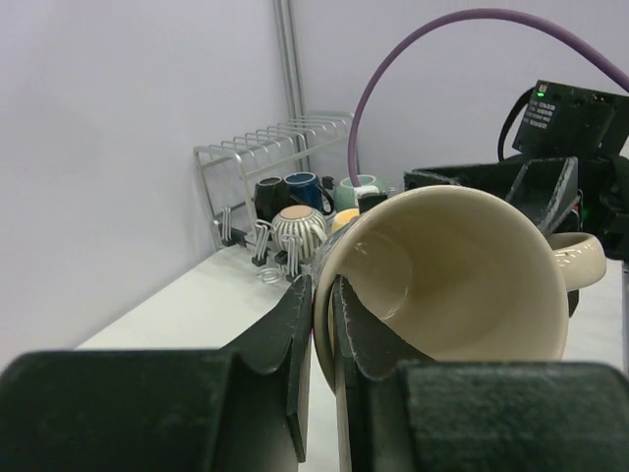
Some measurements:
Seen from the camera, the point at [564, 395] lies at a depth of 1.2 inches.
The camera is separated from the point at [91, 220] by 23.4 inches.
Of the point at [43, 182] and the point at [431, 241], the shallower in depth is the point at [431, 241].
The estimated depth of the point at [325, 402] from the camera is 18.4 inches.
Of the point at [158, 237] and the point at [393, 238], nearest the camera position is the point at [393, 238].
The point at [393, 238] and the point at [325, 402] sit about 13.1 inches from each other.
